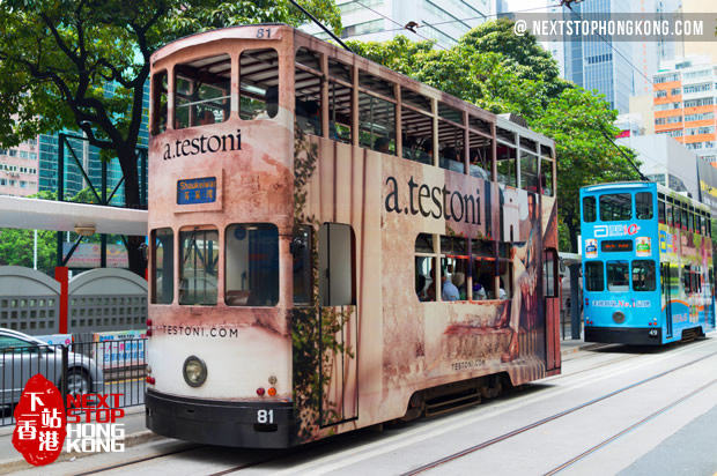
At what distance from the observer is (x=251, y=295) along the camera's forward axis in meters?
7.37

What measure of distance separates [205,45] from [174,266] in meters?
2.43

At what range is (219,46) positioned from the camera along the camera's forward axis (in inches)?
305

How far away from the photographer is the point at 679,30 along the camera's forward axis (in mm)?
28641

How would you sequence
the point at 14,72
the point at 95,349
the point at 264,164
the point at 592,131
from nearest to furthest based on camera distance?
the point at 264,164
the point at 95,349
the point at 14,72
the point at 592,131

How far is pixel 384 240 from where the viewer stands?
8648mm

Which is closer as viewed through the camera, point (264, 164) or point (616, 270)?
point (264, 164)

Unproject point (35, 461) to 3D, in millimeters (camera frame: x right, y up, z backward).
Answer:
(-3350, -2319, -7426)

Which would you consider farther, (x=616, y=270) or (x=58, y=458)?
(x=616, y=270)

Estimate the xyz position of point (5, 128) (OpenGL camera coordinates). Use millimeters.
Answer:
(-9839, 3044, -19953)

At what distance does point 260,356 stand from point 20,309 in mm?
7560

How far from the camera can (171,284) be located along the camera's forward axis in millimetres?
7871

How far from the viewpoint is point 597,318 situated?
1966 centimetres

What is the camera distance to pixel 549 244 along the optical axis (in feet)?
42.6

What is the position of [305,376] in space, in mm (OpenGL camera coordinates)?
(-541, -1420, -7363)

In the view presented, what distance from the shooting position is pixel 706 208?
2448 centimetres

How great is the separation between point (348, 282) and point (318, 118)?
73.9 inches

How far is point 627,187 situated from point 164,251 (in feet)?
47.8

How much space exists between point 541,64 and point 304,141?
31.8m

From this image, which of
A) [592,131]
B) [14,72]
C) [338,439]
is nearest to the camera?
[338,439]

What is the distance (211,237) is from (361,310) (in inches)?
74.8

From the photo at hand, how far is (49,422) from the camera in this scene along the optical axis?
7.86 meters
